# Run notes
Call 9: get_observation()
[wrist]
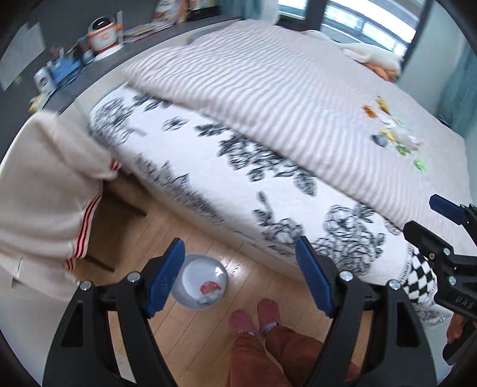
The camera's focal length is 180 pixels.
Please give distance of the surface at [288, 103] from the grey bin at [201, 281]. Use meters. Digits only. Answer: 0.831
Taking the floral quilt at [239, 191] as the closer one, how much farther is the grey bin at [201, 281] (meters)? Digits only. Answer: 0.432
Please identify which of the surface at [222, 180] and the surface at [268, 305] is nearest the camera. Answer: surface at [222, 180]
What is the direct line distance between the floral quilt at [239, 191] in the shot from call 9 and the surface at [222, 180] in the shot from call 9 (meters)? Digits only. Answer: 0.041
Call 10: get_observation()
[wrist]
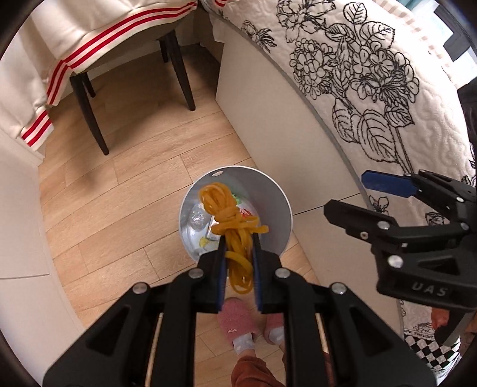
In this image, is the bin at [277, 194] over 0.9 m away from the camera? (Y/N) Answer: N
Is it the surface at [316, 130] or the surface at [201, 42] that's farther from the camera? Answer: surface at [201, 42]
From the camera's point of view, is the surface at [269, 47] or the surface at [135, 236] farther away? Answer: surface at [135, 236]
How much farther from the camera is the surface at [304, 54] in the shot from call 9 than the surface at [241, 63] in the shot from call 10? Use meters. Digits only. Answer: 0.260
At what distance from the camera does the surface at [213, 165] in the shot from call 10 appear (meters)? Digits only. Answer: 0.659
